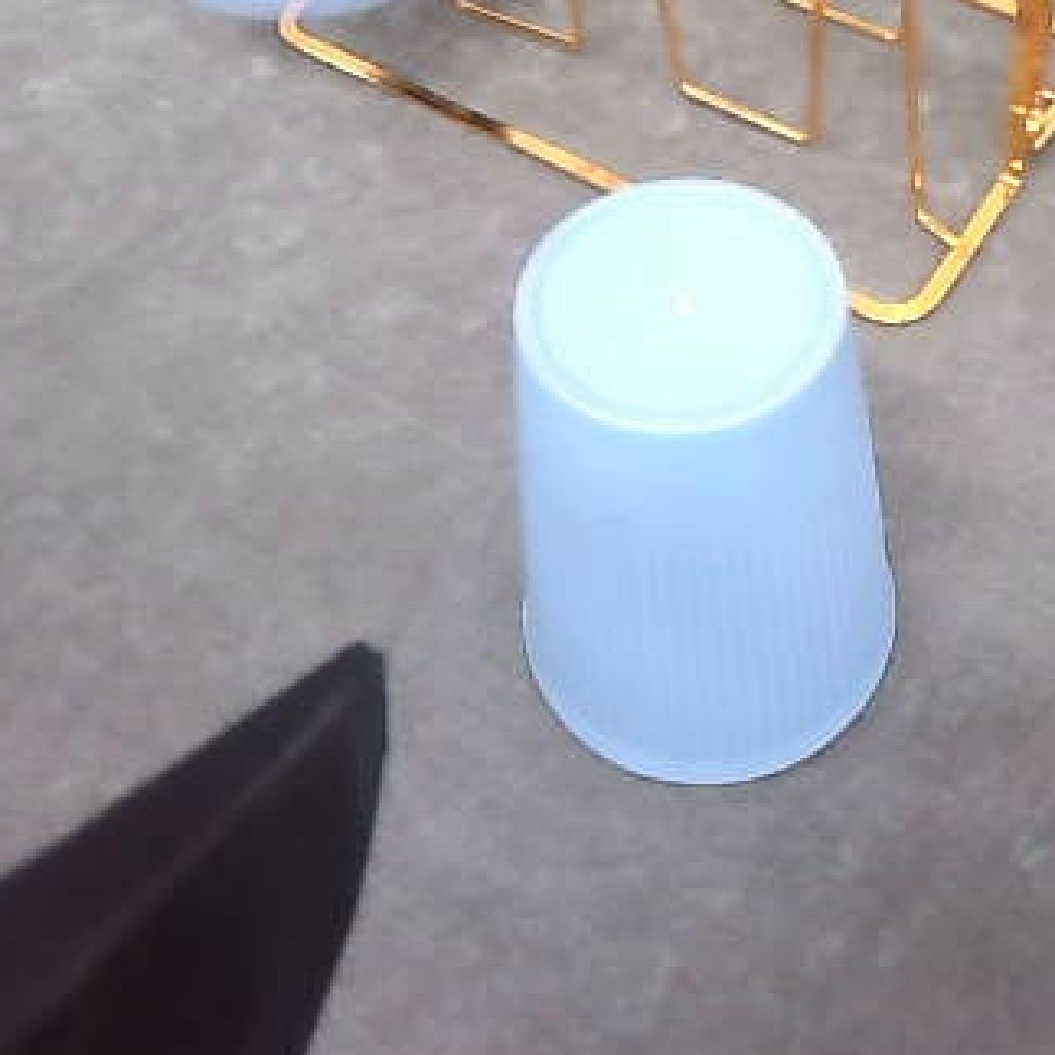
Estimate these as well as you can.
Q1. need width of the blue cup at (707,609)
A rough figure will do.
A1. ~7 centimetres.

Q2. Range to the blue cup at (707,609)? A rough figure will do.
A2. ~26 centimetres.

